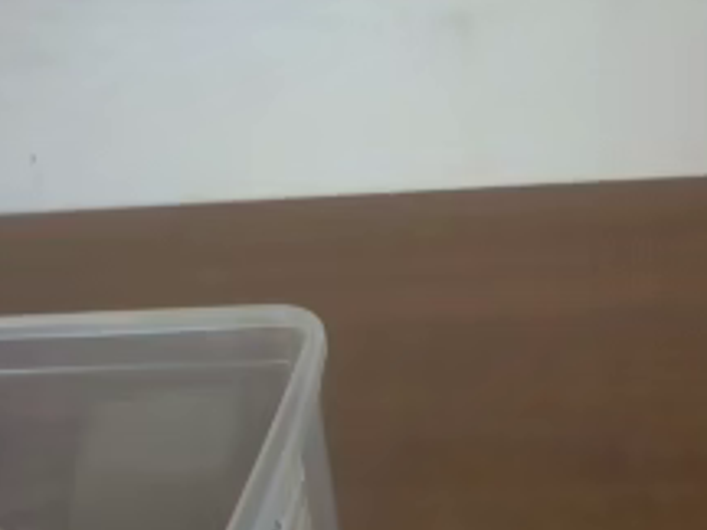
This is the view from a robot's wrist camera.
Between pixel (283, 505) and pixel (250, 243), the object deeper in the scene is pixel (250, 243).
The direct distance between pixel (283, 505) and pixel (1, 515) works out to 0.133 metres.
In this image, the depth of pixel (610, 505) is roughly 0.363 metres.
As for pixel (1, 515) and pixel (616, 21), the farther away is pixel (616, 21).
In this image, the depth of pixel (322, 142) is roughly 0.645 metres.
